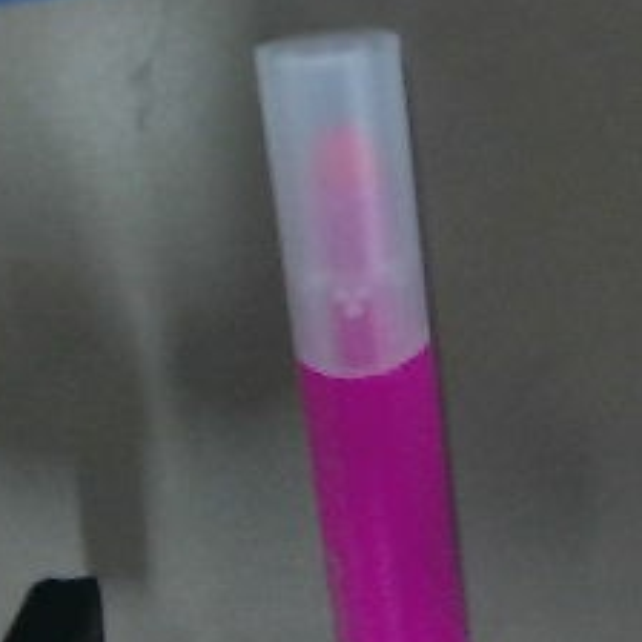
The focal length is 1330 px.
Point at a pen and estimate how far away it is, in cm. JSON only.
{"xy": [331, 90], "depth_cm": 14.4}
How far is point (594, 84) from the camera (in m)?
0.148
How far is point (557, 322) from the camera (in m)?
0.155
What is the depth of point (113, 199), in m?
0.150
